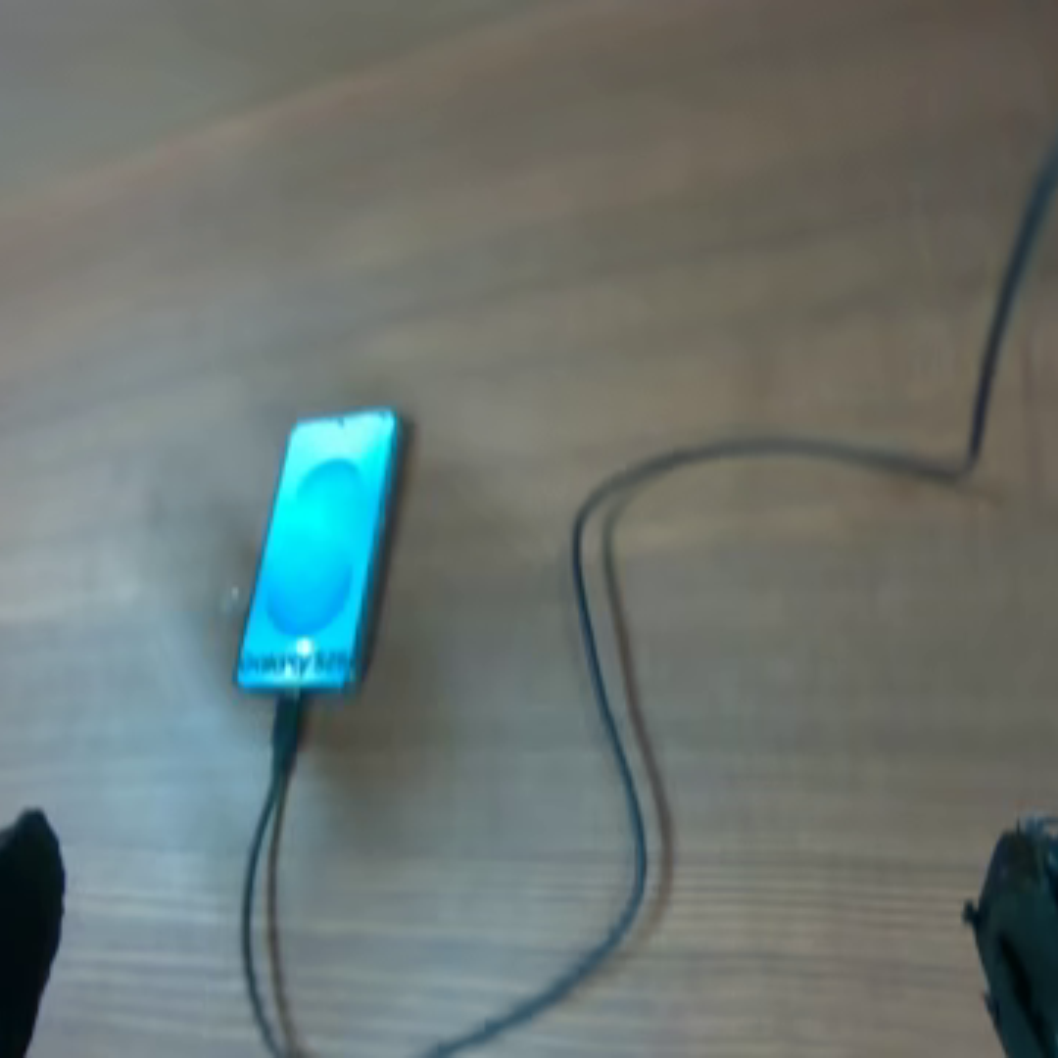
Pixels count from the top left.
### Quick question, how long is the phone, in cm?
close to 14.5 centimeters

